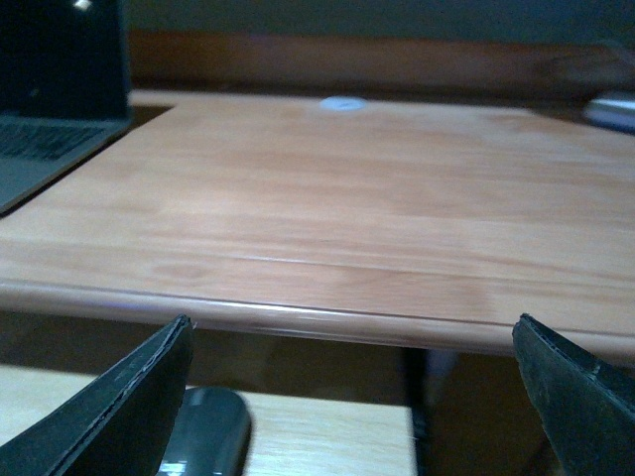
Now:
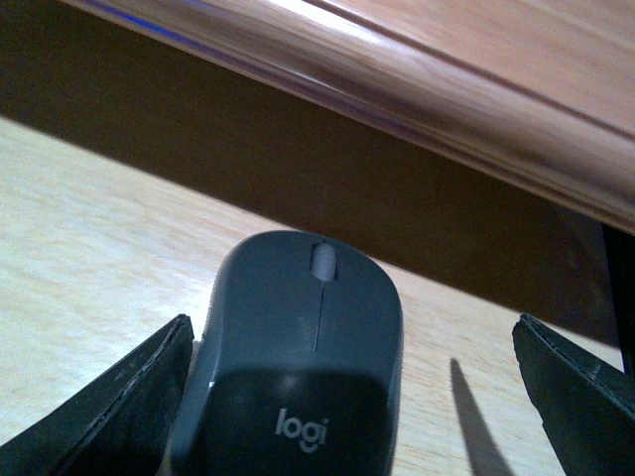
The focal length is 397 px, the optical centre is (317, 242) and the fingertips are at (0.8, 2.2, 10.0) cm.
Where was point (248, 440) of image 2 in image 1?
out of view
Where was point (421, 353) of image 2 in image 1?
[275, 438]
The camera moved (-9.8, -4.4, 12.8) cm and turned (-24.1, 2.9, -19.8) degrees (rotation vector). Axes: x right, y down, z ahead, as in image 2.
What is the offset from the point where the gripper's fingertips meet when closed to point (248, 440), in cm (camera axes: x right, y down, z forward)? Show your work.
Match in image 1: out of view, so can't triangulate
Depth by eye ~ 8.1 cm
Right of the camera = (x - centre x) * depth / focal length = (248 - 317) * 8.1 / 397 = -1.4 cm
Down from the camera = (y - centre y) * depth / focal length = (440 - 242) * 8.1 / 397 = 4.0 cm
From the fingertips = (right, down, depth) - fingertips = (-1.4, 4.0, 8.1) - (0.8, 2.2, 10.0) = (-2.2, 1.8, -1.9) cm
Would the fingertips close on that exact spot? maybe
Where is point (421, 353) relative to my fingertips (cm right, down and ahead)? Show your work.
Match in image 1: (275, 438)
Lens distortion: small
Without the rotation = (275, 438) rotated by (24.1, -2.9, 19.8) degrees = (228, 235)
Shift in x = 228 - 421 = -193 px
Pixels from centre = 228 - 317 = -89 px
Depth = (focal length * move right - pixels from centre * move ahead) / shift = (397 * (-9.8) - (-89) * 12.8) / (-193) = (-3890.6 - (-1139.2)) / (-193) = -2751.4 / (-193) = 14.3 cm
Right of the camera = (x - centre x) * depth / focal length = (421 - 317) * 14.3 / 397 = 3.7 cm
Down from the camera = (y - centre y) * depth / focal length = (353 - 242) * 14.3 / 397 = 4.0 cm
From the fingertips = (right, down, depth) - fingertips = (3.7, 4.0, 14.3) - (0.8, 2.2, 10.0) = (2.9, 1.8, 4.3) cm
Would the fingertips close on that exact spot? no
